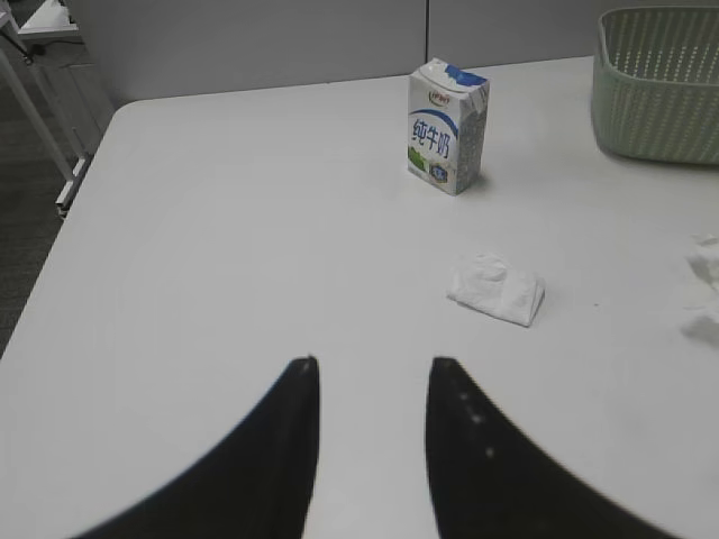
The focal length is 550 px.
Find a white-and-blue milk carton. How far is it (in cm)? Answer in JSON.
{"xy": [446, 127], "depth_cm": 46.4}
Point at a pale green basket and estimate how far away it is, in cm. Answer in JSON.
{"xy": [664, 84], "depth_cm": 45.4}
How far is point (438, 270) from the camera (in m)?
0.447
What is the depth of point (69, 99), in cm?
105.8
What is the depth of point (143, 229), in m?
0.504
